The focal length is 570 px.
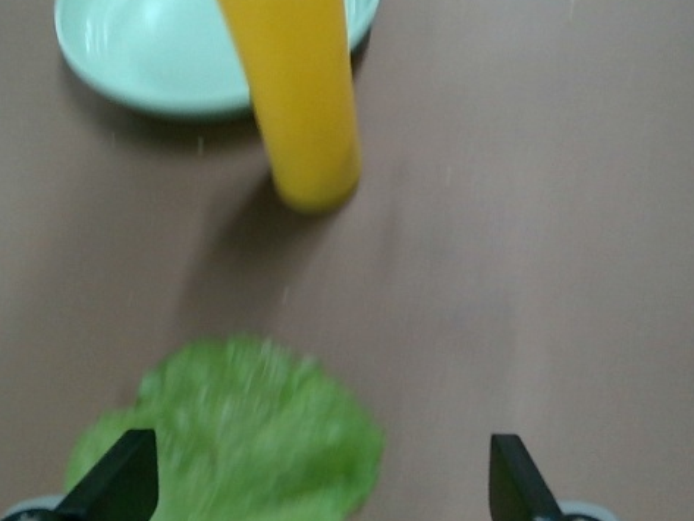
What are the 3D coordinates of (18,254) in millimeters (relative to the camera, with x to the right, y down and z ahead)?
(-166, -3, 290)

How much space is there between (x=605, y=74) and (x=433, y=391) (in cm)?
21.7

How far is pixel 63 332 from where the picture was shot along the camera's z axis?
0.880 feet

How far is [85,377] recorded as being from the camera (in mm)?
257

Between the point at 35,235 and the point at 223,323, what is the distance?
0.378 ft

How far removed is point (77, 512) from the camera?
0.117 meters

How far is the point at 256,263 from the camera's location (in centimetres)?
28.0

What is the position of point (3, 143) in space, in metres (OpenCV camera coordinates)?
(-0.197, -0.067, 0.328)

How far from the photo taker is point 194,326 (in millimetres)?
266

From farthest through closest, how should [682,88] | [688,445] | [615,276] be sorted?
[682,88]
[615,276]
[688,445]

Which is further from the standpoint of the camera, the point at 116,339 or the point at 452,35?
the point at 452,35

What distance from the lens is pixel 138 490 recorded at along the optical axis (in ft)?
0.465

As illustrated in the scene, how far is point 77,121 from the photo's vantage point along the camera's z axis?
1.090 ft

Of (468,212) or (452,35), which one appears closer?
(468,212)

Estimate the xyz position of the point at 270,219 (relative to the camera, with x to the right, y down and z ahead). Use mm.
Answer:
(-39, -21, 292)

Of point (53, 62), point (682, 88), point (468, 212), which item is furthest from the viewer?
point (53, 62)

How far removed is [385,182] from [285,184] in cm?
5.3

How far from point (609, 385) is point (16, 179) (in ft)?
1.042

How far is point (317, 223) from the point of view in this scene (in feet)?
0.946

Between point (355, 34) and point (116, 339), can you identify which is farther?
point (355, 34)

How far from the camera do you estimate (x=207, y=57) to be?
339 mm

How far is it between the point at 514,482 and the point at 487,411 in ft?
0.391

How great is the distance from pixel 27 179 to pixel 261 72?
0.577 feet
